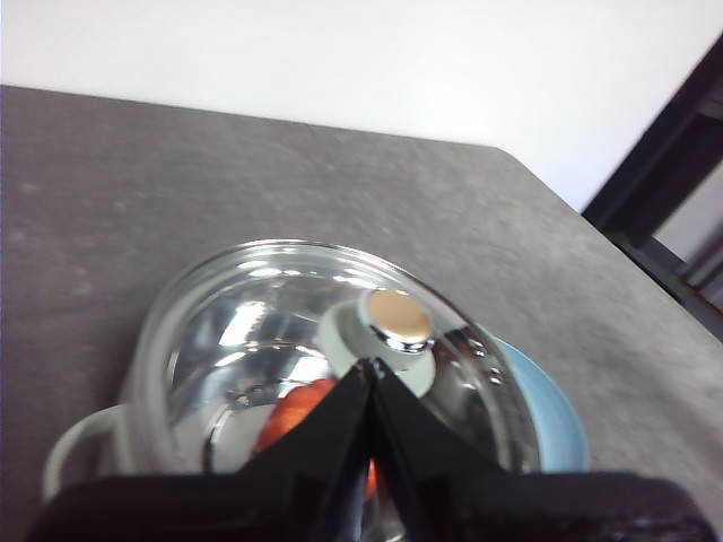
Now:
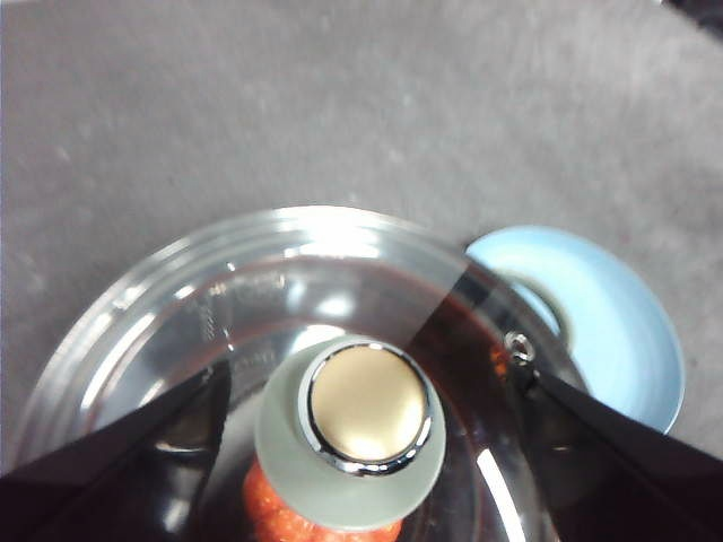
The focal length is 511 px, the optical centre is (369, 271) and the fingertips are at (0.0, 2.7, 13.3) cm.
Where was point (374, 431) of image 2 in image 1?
[402, 333]
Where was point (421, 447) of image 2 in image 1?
[428, 348]
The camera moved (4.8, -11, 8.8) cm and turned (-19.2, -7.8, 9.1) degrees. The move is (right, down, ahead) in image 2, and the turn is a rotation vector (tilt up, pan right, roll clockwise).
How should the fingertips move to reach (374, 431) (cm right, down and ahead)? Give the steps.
In image 1: (402, 333)
Lens distortion: small
With the camera's turn undone = (402, 333) rotated by (19.2, 7.8, -9.1) degrees = (470, 148)
Disparity in y = 148 - 431 = -283 px
Pixels from centre = 148 - 271 = -123 px
Depth = (focal length * move down - pixels from centre * move ahead) / disparity = (511 * (-11) - (-123) * 8.8) / (-283) = (-5621 - (-1082.4)) / (-283) = -4538.6 / (-283) = 16.0 cm
Right of the camera = (x - centre x) * depth / focal length = (374 - 369) * 16.0 / 511 = 0.2 cm
Down from the camera = (y - centre y) * depth / focal length = (431 - 271) * 16.0 / 511 = 5.0 cm
From the fingertips = (right, down, depth) - fingertips = (0.2, 5.0, 16.0) - (0.0, 2.7, 13.3) = (0.2, 2.3, 2.7) cm
Is that point where the fingertips would close? no
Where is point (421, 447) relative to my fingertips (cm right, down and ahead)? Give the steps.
In image 1: (428, 348)
Lens distortion: small
With the camera's turn undone = (428, 348) rotated by (19.2, 7.8, -9.1) degrees = (499, 159)
Disparity in y = 159 - 447 = -288 px
Pixels from centre = 159 - 271 = -112 px
Depth = (focal length * move down - pixels from centre * move ahead) / disparity = (511 * (-11) - (-112) * 8.8) / (-288) = (-5621 - (-985.6)) / (-288) = -4635.4 / (-288) = 16.1 cm
Right of the camera = (x - centre x) * depth / focal length = (421 - 369) * 16.1 / 511 = 1.6 cm
Down from the camera = (y - centre y) * depth / focal length = (447 - 271) * 16.1 / 511 = 5.5 cm
From the fingertips = (right, down, depth) - fingertips = (1.6, 5.5, 16.1) - (0.0, 2.7, 13.3) = (1.6, 2.8, 2.8) cm
Is that point where the fingertips would close? no
